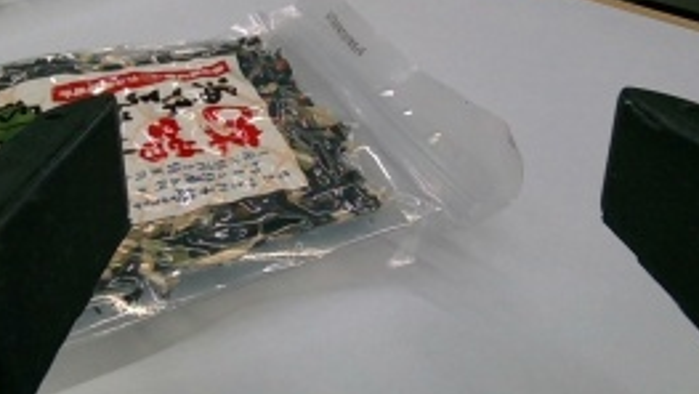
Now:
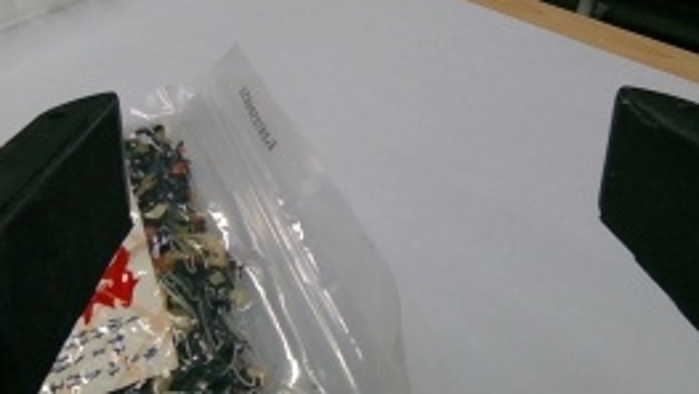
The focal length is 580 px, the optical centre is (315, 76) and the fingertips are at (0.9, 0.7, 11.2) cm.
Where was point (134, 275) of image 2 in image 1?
[257, 127]
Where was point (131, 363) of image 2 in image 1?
[268, 179]
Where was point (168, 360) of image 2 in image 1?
[300, 179]
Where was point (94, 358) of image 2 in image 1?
[235, 175]
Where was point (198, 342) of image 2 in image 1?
[323, 169]
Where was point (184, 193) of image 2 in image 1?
[289, 80]
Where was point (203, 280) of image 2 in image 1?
[318, 133]
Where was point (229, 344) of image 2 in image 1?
[350, 173]
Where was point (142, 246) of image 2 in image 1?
[261, 109]
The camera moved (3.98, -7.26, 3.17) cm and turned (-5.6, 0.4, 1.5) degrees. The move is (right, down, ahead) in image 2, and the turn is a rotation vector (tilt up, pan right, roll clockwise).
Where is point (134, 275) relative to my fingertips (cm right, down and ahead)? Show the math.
In image 1: (257, 127)
Lens distortion: small
Without the rotation = (257, 127) rotated by (5.6, -0.4, -1.5) degrees = (254, 72)
Shift in y = 72 - 275 = -203 px
Pixels from centre = 72 - 76 = -4 px
Depth = (focal length * move down - pixels from centre * move ahead) / shift = (580 * (-7.26) - (-4) * 3.17) / (-203) = (-4210.8 - (-12.68)) / (-203) = -4198.12 / (-203) = 20.7 cm
Right of the camera = (x - centre x) * depth / focal length = (134 - 315) * 20.7 / 580 = -6.5 cm
Down from the camera = (y - centre y) * depth / focal length = (275 - 76) * 20.7 / 580 = 7.1 cm
Offset = (right, down, depth) - fingertips = (-6.5, 7.1, 20.7) - (0.9, 0.7, 11.2) = (-7.4, 6.4, 9.5) cm
Between the fingers? no
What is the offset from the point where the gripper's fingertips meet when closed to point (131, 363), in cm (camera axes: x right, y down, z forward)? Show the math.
In image 1: (268, 179)
Lens distortion: small
Without the rotation = (268, 179) rotated by (5.6, -0.4, -1.5) degrees = (266, 123)
Shift in y = 123 - 363 = -240 px
Pixels from centre = 123 - 76 = 47 px
Depth = (focal length * move down - pixels from centre * move ahead) / shift = (580 * (-7.26) - 47 * 3.17) / (-240) = (-4210.8 - 148.99) / (-240) = -4359.79 / (-240) = 18.2 cm
Right of the camera = (x - centre x) * depth / focal length = (131 - 315) * 18.2 / 580 = -5.8 cm
Down from the camera = (y - centre y) * depth / focal length = (363 - 76) * 18.2 / 580 = 9.0 cm
Offset = (right, down, depth) - fingertips = (-5.8, 9.0, 18.2) - (0.9, 0.7, 11.2) = (-6.7, 8.3, 7.0) cm
Between the fingers? no
